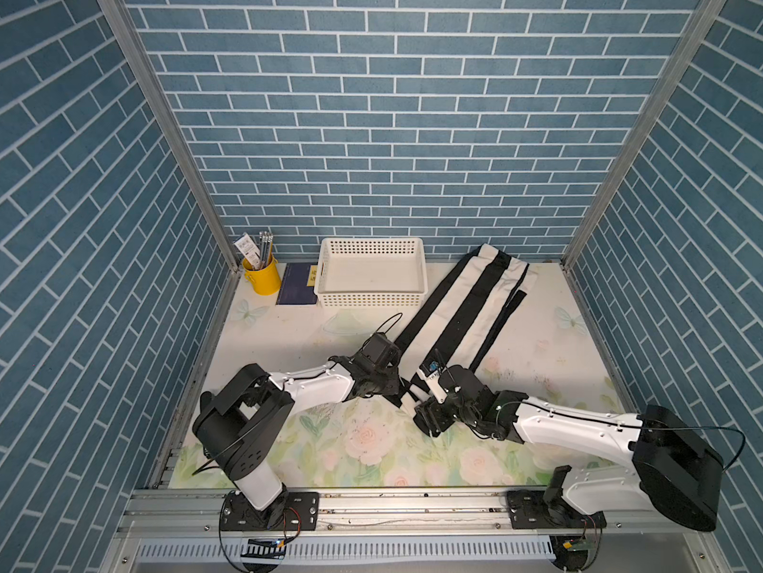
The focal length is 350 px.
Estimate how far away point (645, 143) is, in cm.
90.7
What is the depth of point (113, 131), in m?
0.723
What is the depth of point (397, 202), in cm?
107.9
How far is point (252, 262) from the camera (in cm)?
107.9
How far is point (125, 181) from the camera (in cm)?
75.1
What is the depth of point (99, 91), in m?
0.685
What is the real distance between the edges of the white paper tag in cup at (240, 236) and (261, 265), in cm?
10.2
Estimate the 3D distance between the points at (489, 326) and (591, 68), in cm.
67.8
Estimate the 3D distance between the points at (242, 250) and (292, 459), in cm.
60.6
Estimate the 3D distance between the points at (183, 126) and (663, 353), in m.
1.323
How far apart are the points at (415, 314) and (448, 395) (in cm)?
42.8
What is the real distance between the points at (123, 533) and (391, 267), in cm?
94.7
